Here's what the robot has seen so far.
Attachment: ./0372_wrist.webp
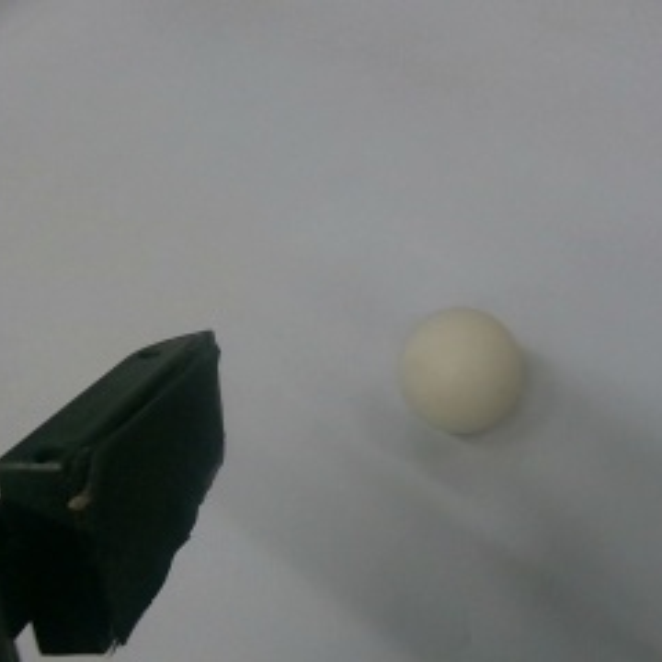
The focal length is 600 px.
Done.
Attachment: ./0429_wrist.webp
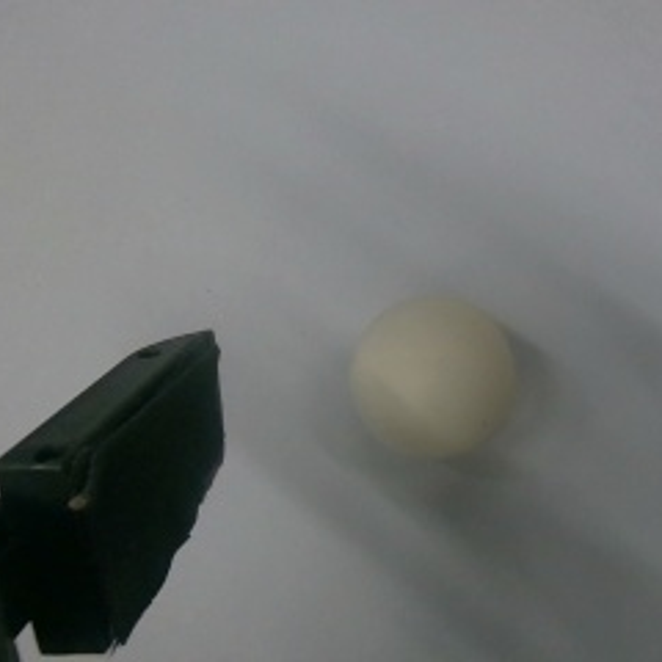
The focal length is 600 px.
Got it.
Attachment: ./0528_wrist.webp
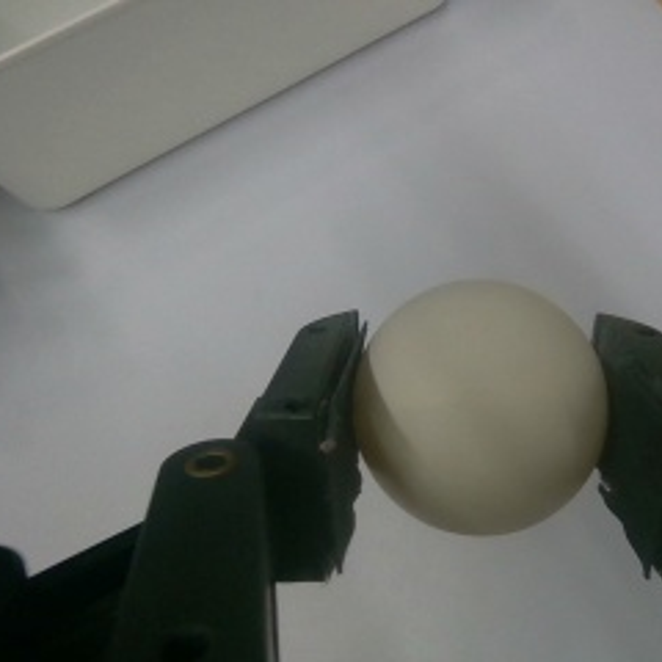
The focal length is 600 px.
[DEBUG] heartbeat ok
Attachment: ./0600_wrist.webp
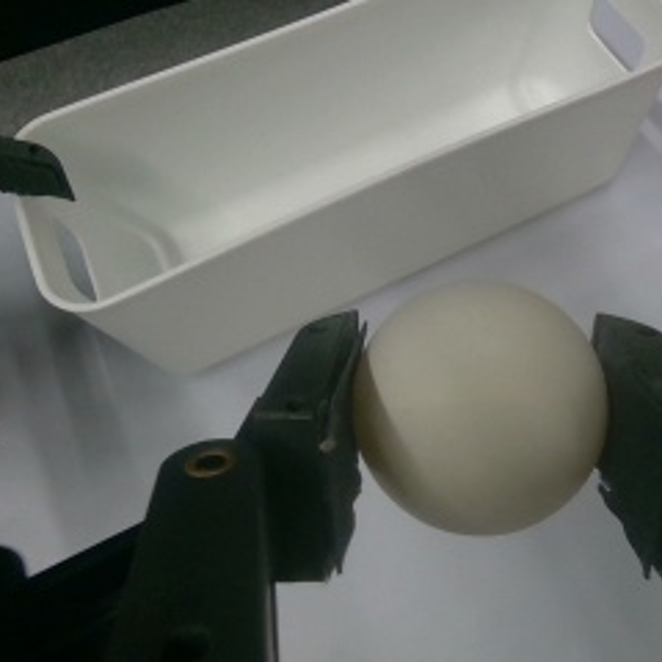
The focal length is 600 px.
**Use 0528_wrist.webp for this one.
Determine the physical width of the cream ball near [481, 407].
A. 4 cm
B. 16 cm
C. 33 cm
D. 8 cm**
A

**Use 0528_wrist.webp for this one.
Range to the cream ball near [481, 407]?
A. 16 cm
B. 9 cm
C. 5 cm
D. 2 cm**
B

